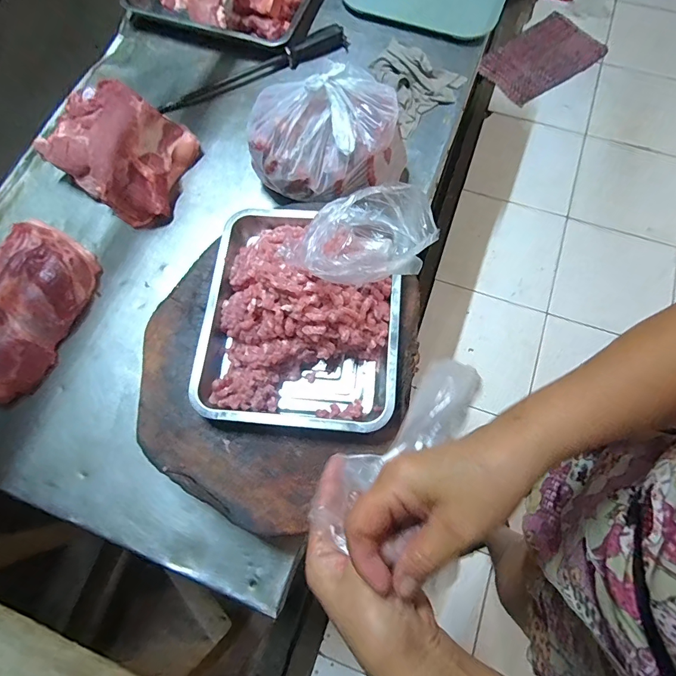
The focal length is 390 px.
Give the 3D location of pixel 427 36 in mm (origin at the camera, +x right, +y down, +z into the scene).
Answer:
(185, -624, 821)

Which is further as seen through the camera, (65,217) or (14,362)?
(65,217)

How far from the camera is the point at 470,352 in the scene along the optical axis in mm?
1284

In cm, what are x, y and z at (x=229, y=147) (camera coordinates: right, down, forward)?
(-21.5, -37.6, 78.2)

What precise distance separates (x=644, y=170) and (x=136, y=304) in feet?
5.966

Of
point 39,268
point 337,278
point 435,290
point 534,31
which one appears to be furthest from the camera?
point 534,31

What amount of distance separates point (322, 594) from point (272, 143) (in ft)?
1.936

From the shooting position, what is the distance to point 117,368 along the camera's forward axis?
644mm

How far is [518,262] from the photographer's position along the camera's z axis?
1412 mm

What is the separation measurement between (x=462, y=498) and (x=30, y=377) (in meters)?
0.691

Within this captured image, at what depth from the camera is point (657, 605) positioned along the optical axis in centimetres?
25.0

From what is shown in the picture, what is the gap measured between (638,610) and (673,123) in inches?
77.37

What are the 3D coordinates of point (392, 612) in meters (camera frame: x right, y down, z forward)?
(0.034, 0.173, 0.247)

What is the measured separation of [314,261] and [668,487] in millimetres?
356

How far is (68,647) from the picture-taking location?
40.2 cm

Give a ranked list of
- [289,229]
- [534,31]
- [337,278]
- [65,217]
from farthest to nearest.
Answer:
1. [534,31]
2. [65,217]
3. [289,229]
4. [337,278]

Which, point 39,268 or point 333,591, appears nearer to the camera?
point 333,591

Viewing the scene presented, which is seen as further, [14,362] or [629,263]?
[629,263]

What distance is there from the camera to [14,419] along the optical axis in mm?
622

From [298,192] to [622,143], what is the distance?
155.8 centimetres

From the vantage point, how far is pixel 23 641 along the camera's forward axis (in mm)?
401

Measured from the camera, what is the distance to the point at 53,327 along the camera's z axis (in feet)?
2.147

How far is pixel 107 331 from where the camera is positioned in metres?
0.665
